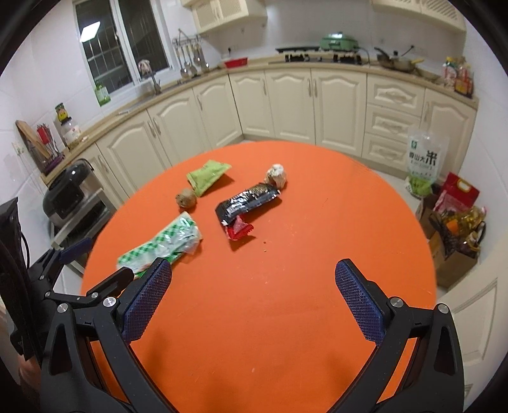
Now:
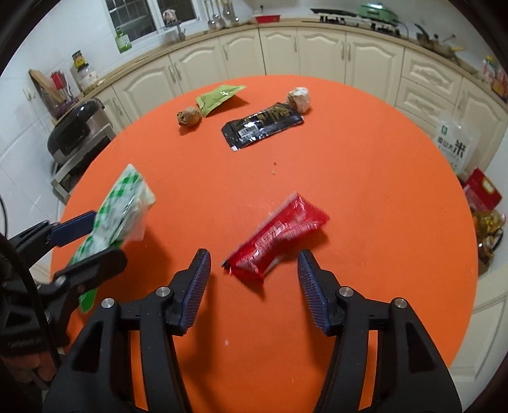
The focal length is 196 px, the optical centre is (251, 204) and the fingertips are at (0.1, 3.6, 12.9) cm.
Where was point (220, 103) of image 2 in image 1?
[211, 184]
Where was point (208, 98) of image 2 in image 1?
[199, 179]
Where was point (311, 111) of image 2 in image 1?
[288, 185]
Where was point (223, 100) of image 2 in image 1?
[213, 181]
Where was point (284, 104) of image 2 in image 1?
[265, 183]
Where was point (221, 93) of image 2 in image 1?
[210, 174]
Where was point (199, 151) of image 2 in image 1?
[202, 233]
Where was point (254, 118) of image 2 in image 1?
[240, 198]
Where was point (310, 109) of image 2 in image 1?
[287, 182]
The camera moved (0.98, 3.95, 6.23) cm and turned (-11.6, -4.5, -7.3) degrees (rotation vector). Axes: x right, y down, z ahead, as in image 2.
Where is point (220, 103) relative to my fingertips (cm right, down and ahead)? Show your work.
In image 1: (211, 184)
Lens distortion: too large to triangulate
Depth ≈ 25.9 cm
Right of the camera ≈ -4.5 cm
Down from the camera ≈ -14.9 cm
Offset = (right, down, depth) − fingertips = (-4.5, -14.9, 25.9) − (0.1, 3.6, 12.9) = (-4.6, -18.5, 13.0) cm
Between the fingers? no
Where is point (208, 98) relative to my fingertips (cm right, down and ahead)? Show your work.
In image 1: (199, 179)
Lens distortion: too large to triangulate
Depth ≈ 26.4 cm
Right of the camera ≈ -6.7 cm
Down from the camera ≈ -16.2 cm
Offset = (right, down, depth) − fingertips = (-6.7, -16.2, 26.4) − (0.1, 3.6, 12.9) = (-6.8, -19.8, 13.5) cm
Between the fingers? no
